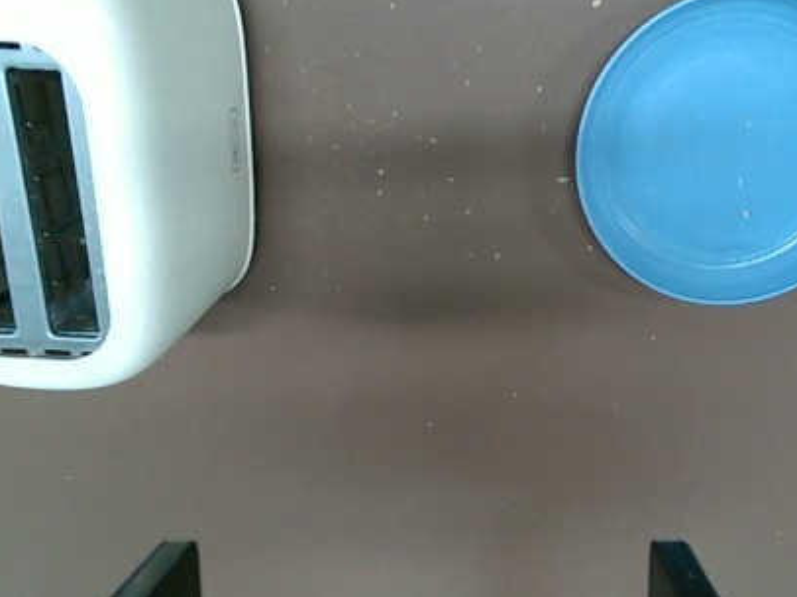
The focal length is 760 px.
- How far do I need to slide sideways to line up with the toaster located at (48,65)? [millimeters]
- About 174 mm left, I think.
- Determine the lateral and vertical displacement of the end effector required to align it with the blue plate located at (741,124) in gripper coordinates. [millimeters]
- It's 177 mm right and 126 mm up in the gripper's frame.
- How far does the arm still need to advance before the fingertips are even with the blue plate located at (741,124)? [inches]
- 12.9 in from the fingertips.
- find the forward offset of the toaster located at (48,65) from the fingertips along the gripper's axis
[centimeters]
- Looks like 17.3 cm.
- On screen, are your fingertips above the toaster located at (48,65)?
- No.
